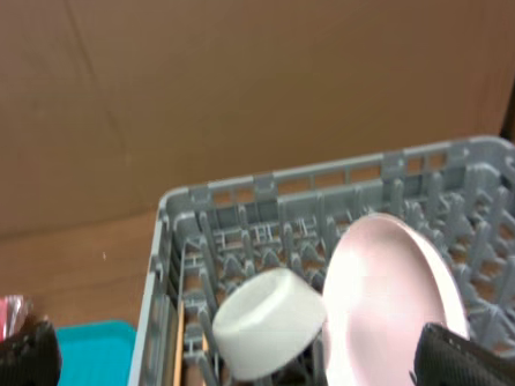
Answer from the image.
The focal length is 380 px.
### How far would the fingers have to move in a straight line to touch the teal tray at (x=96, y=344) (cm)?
Estimated at 43.6 centimetres.

